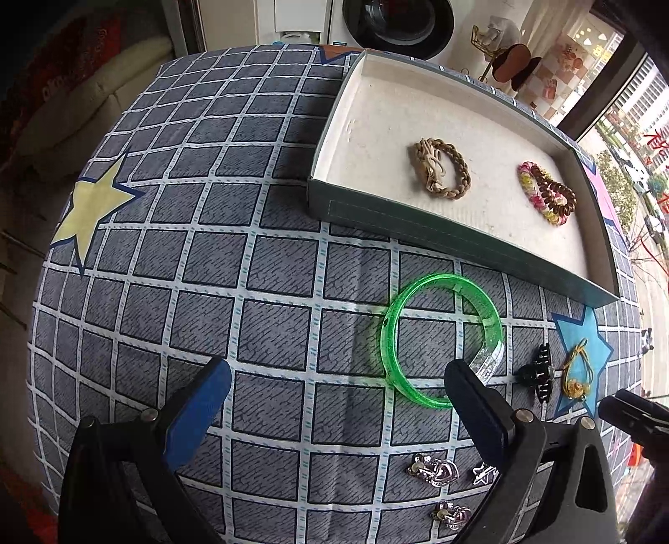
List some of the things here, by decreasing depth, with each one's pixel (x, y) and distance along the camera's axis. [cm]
beige braided bracelet: [429, 151]; 16.7 cm
green plastic bracelet: [484, 364]; 12.5 cm
silver heart charm: [439, 473]; 11.2 cm

